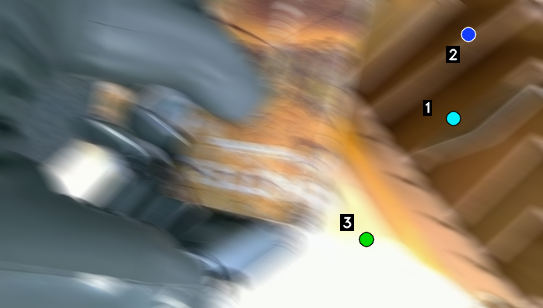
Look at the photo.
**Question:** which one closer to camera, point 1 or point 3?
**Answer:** Point 1.

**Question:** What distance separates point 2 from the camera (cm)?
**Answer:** Approx. 18.0 centimetres.

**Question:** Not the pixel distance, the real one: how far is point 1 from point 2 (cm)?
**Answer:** Approx. 4.5 centimetres.

